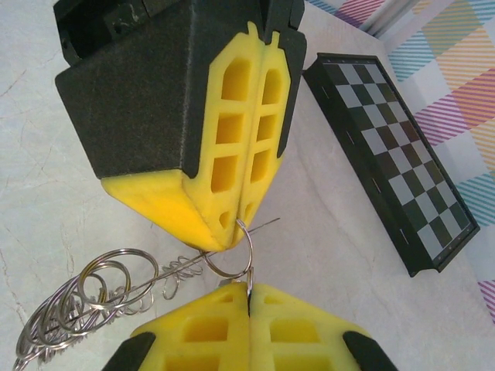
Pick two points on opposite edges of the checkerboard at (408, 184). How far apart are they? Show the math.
Actual span: about 35.1 cm
Endpoints: (338, 55), (449, 259)
Span in the image = sqrt((449 - 338)^2 + (259 - 55)^2) = 232 px
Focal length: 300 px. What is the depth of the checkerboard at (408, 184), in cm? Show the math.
Depth = focal length * actual span / span in the image = 300 * 35.1 / 232 = 45.4 cm
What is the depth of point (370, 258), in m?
0.401
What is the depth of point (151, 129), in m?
0.069
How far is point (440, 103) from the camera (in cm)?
61.0
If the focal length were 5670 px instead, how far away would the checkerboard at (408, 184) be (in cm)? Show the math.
Depth = focal length * actual span / span in the image = 5670 * 35.1 / 232 = 857.8 cm
